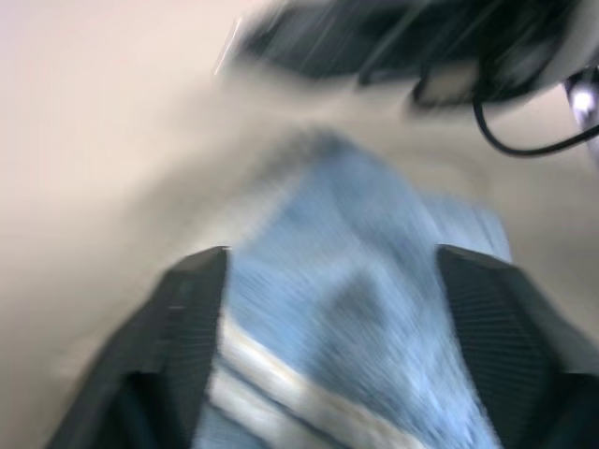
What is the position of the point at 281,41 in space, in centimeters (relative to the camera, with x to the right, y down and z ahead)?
(-0.6, -5.9, 11.7)

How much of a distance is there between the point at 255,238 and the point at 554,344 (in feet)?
0.348

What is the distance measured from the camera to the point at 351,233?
0.158 m

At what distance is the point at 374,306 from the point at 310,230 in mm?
43

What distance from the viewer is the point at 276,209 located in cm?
16.3

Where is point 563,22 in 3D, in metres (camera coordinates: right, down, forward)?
(0.076, -0.059, 0.105)

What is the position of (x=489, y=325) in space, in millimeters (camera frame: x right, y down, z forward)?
(39, 21, 75)

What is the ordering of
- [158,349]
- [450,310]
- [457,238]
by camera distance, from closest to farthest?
[158,349]
[450,310]
[457,238]

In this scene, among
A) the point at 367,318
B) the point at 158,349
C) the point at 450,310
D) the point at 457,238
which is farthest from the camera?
the point at 457,238

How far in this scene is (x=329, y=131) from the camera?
222mm

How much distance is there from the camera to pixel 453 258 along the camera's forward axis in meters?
0.093

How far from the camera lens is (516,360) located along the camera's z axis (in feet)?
0.220

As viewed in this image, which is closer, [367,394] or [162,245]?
[367,394]

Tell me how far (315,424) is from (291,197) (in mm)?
97

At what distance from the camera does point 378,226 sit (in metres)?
0.163

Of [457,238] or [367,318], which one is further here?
[457,238]

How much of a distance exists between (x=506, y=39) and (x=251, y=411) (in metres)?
0.132

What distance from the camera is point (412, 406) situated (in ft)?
0.359

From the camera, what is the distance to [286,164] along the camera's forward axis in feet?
0.629

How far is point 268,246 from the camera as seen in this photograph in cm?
14.5

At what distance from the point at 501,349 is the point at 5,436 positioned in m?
0.127

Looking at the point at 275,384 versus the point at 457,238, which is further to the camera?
the point at 457,238

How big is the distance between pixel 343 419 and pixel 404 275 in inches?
2.38
